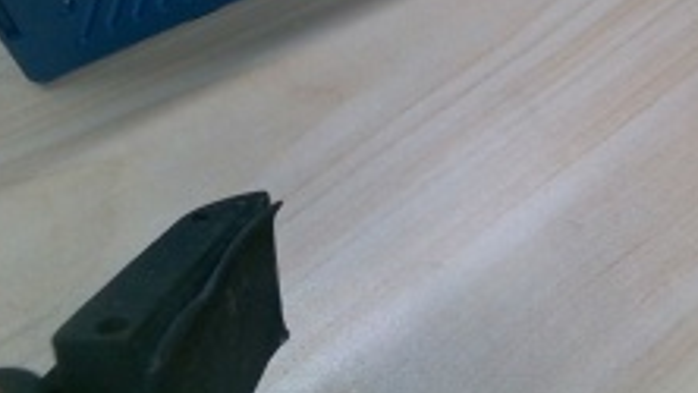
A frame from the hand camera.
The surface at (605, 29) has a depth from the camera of 18 cm.
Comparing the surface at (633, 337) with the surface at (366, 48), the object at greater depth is the surface at (366, 48).
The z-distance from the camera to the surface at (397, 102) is 17 cm.
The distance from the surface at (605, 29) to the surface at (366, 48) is 7 cm.
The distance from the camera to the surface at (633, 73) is 17 cm.
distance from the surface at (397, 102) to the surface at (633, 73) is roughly 6 cm
